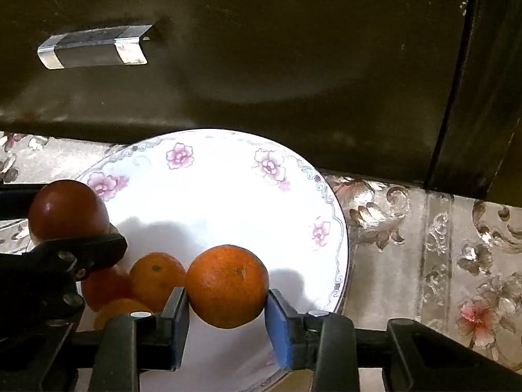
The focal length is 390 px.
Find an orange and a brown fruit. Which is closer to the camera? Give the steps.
Orange: at (109, 284), depth ~ 18.6 cm
Brown fruit: at (227, 279), depth ~ 13.1 cm
Depths: 13.1 < 18.6
Closer: brown fruit
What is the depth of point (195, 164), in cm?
25.0
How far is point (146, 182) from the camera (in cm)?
25.2
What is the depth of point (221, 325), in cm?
13.1
